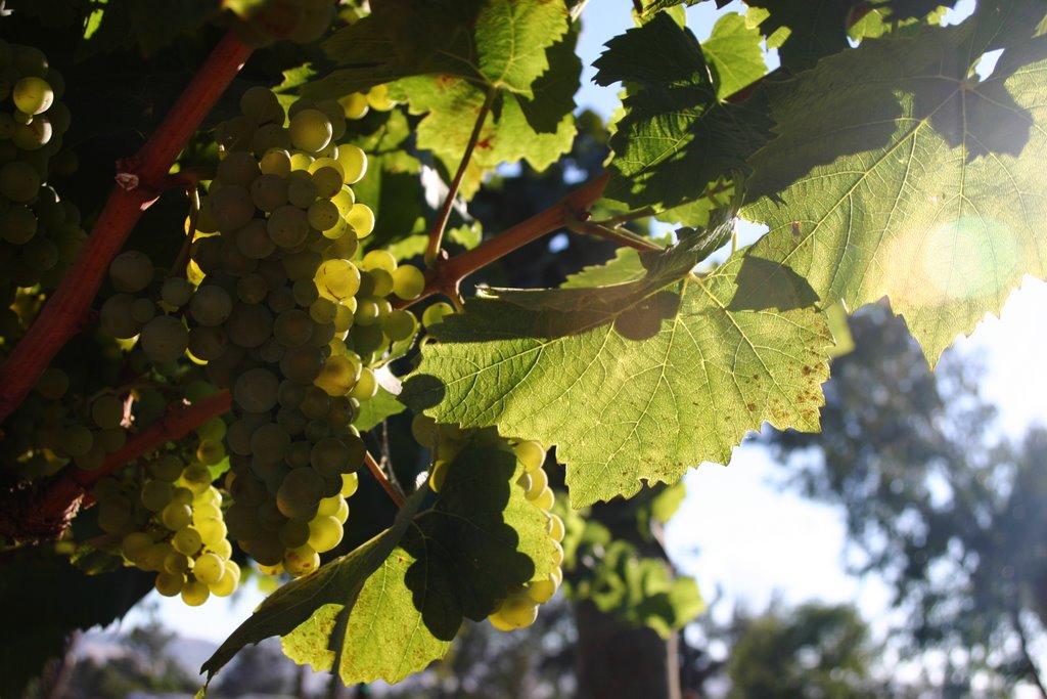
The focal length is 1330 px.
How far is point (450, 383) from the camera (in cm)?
46.5
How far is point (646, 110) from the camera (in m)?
0.46
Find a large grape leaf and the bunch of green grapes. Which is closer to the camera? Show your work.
Large grape leaf: pixel (634, 368), depth ≈ 48.6 cm
Bunch of green grapes: pixel (293, 322), depth ≈ 42.8 cm
Comparison: 42.8 < 48.6
Closer: bunch of green grapes
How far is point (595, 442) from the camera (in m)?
0.49
